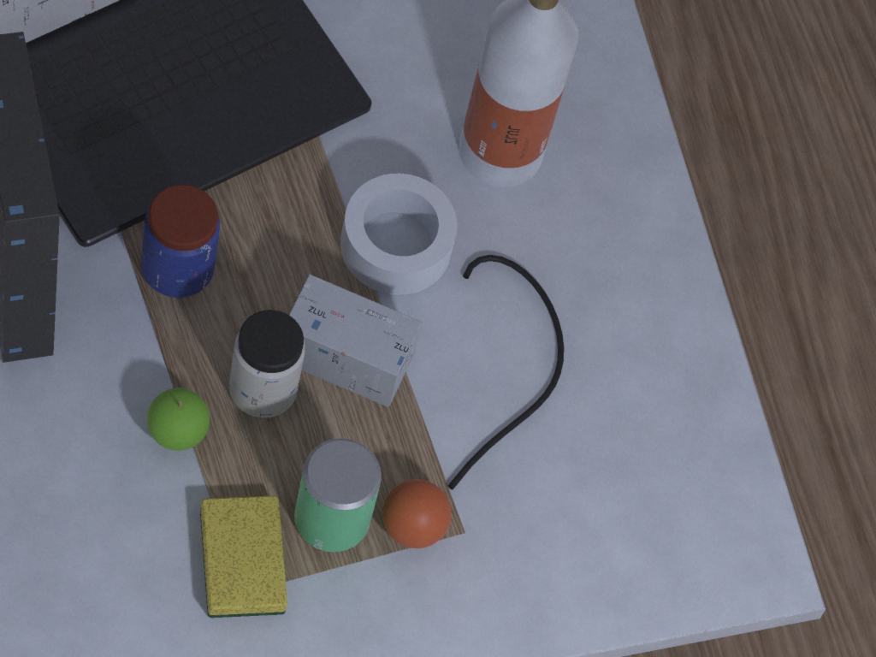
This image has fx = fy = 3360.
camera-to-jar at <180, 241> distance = 326cm
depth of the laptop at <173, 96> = 345cm
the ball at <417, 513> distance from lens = 321cm
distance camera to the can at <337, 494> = 316cm
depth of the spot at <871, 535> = 409cm
